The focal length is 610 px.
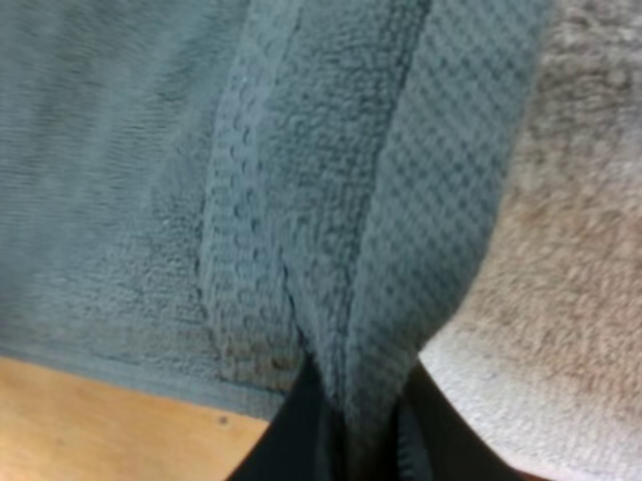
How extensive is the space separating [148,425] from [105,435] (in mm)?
28

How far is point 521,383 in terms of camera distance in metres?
0.177

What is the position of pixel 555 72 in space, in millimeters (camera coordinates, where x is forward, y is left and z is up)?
(149, -55, 43)

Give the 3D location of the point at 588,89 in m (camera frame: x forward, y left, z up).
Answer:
(0.147, -0.062, 0.038)

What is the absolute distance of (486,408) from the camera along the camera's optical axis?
0.601 feet

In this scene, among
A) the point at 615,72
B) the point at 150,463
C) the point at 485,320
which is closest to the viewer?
the point at 615,72

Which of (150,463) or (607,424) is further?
(150,463)

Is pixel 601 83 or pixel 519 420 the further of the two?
pixel 519 420

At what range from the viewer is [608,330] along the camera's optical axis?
16.1cm

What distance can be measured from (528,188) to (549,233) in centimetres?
1.3

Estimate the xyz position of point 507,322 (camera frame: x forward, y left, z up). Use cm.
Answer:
(17.4, -5.1, -2.1)

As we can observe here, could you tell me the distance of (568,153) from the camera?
15.3 centimetres

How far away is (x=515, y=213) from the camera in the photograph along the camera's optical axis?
0.163 m

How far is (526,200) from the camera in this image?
0.527 ft

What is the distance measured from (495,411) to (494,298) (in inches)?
1.40

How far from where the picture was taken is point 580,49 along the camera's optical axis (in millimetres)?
145

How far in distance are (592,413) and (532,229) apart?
5.5cm

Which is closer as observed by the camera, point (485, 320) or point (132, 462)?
point (485, 320)

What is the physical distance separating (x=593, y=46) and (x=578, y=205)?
3.8 centimetres

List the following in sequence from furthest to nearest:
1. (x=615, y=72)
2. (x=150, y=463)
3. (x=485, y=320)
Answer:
(x=150, y=463), (x=485, y=320), (x=615, y=72)

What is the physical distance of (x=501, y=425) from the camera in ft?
0.598

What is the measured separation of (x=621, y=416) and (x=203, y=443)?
0.149 meters

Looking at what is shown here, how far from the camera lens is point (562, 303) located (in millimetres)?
165
